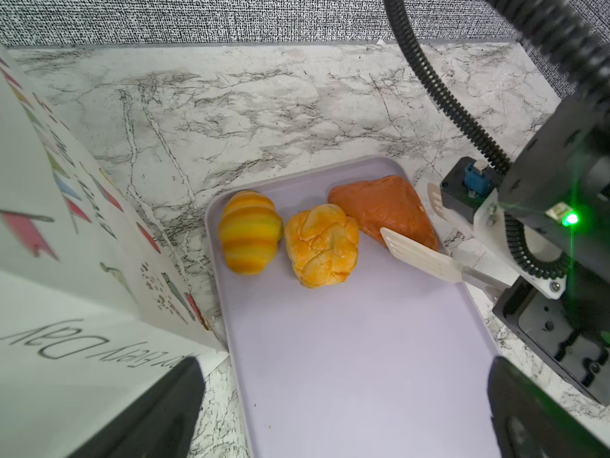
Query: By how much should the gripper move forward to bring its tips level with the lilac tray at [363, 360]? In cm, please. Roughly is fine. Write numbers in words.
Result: Fourteen centimetres
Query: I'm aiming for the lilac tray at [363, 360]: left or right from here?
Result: Right
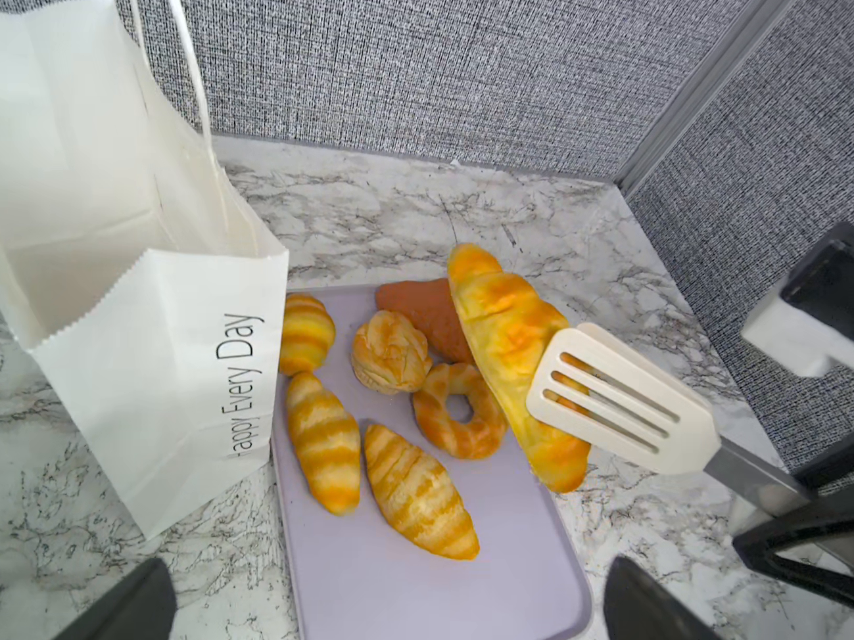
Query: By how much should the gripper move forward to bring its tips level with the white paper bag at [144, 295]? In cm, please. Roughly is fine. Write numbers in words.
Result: Eleven centimetres
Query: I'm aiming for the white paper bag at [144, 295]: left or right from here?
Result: Left
